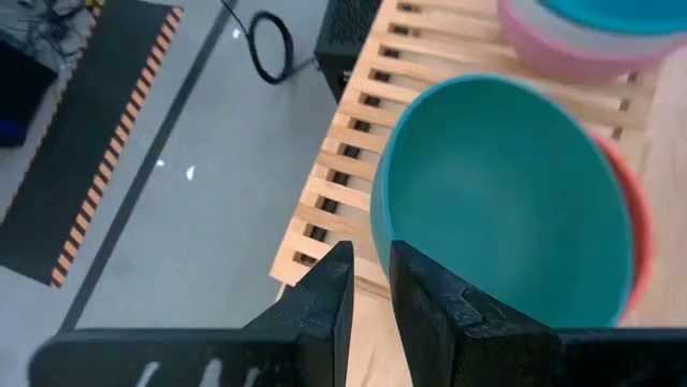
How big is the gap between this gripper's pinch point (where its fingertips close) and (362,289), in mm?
188

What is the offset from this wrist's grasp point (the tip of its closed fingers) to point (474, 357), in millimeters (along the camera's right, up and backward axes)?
(10, -6, 56)

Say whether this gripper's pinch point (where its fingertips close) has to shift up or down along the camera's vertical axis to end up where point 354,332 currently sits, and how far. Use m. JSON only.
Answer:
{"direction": "down", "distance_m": 0.153}

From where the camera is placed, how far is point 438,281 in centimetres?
7.5

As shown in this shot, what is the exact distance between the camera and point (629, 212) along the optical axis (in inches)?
7.42

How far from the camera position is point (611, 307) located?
0.561ft

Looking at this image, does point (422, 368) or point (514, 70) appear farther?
point (514, 70)

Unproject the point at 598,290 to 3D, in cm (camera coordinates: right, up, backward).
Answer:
(13.4, -5.0, -18.2)

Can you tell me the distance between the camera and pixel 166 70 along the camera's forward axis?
1.729 m

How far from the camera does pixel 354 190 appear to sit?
1.015 feet

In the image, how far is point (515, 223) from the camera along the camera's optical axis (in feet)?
0.741

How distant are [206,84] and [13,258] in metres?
1.242

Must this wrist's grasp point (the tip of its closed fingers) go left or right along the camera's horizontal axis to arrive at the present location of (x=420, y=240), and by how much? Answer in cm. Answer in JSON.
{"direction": "right", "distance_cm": 3.5}

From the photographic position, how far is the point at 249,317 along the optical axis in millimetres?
1332

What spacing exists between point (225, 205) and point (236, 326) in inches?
19.17

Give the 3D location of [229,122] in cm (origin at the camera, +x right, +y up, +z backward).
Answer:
(-53.0, 33.9, -156.8)

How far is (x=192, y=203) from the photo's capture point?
1508mm

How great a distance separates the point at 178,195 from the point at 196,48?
752 mm

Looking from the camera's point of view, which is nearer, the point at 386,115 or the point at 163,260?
the point at 386,115

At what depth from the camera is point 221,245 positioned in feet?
4.695

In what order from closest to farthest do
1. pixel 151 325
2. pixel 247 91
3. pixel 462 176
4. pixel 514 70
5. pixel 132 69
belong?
pixel 462 176
pixel 514 70
pixel 151 325
pixel 247 91
pixel 132 69

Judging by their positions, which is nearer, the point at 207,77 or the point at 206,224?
the point at 206,224

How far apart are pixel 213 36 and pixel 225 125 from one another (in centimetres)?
51.4

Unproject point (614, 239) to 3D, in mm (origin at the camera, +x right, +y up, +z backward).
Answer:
(147, -23, -189)

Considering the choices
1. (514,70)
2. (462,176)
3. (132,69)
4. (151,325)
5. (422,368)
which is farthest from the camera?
(132,69)

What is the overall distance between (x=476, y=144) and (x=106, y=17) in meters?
2.395

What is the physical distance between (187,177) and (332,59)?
3.191 ft
